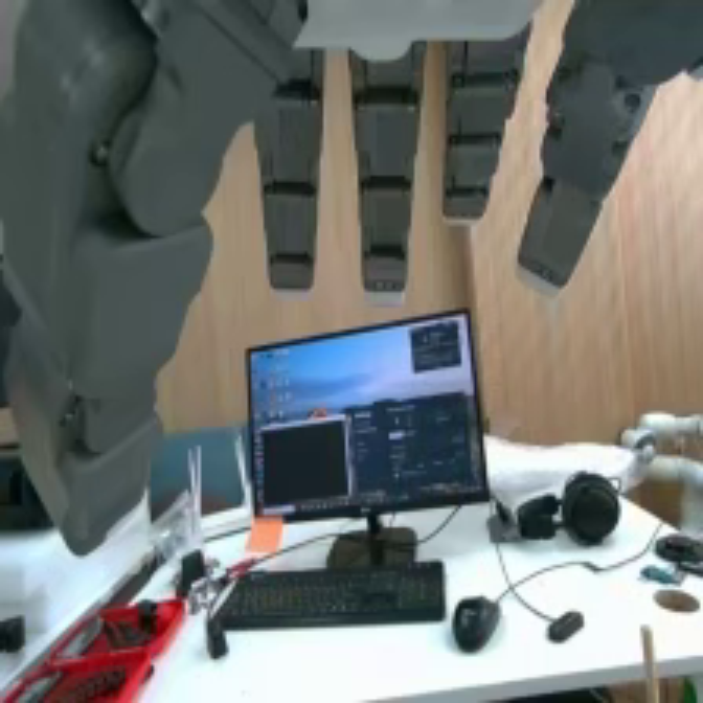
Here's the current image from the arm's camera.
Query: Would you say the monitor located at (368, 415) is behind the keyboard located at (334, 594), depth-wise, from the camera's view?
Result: Yes
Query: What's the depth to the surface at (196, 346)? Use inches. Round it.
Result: Around 107 inches
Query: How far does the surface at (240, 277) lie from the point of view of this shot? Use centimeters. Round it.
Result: Around 270 centimeters
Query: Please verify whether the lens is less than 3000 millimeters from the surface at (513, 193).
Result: Yes
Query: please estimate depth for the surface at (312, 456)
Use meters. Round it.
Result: Around 1.00 meters
